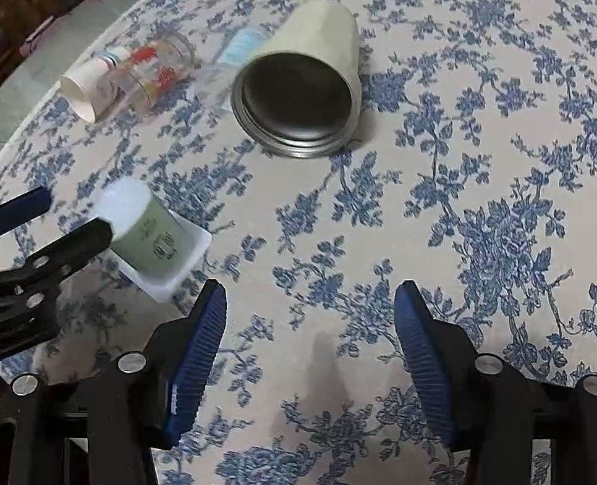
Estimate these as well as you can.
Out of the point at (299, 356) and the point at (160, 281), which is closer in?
point at (299, 356)
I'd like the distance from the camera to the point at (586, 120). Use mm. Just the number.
234
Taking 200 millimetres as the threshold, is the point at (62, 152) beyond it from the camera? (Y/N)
Y
